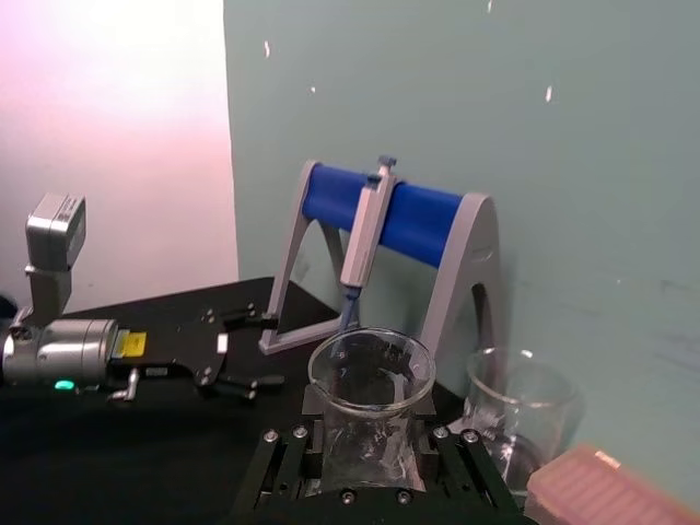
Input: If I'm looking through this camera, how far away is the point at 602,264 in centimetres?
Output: 37.6
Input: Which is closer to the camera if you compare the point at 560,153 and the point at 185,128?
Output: point at 560,153
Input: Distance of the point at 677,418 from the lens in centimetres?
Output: 34.7
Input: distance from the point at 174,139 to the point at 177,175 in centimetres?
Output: 8.4
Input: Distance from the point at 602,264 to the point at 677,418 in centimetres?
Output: 13.6
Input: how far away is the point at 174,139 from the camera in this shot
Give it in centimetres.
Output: 100.4
